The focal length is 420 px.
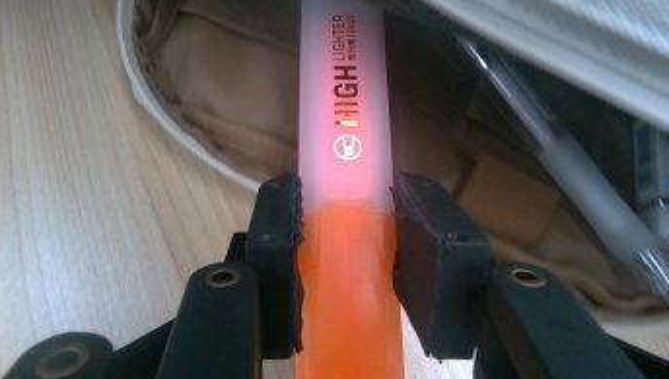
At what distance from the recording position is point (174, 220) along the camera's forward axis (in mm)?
141

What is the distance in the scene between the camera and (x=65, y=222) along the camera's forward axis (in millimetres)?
139

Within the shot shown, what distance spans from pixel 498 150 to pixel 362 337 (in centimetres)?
9.2

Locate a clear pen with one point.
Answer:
(570, 185)

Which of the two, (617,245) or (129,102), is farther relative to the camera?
(129,102)

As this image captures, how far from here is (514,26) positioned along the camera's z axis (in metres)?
0.086

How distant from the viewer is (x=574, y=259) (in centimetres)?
13.6

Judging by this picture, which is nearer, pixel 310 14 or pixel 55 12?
pixel 310 14

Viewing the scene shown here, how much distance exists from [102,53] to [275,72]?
71 mm

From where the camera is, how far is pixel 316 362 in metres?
0.076

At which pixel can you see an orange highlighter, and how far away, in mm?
[347, 175], 88 mm

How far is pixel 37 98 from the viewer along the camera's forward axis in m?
0.153

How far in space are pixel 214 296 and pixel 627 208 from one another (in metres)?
0.130

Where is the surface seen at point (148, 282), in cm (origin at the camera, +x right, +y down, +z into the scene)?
(-6.1, 3.0, 13.5)

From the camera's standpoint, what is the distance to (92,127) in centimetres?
15.0

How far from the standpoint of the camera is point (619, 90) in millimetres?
84

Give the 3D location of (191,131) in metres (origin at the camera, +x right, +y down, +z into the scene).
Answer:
(-0.049, -0.020, 0.141)

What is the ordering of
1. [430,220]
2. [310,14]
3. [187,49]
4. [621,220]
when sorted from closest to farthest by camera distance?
[430,220]
[310,14]
[621,220]
[187,49]
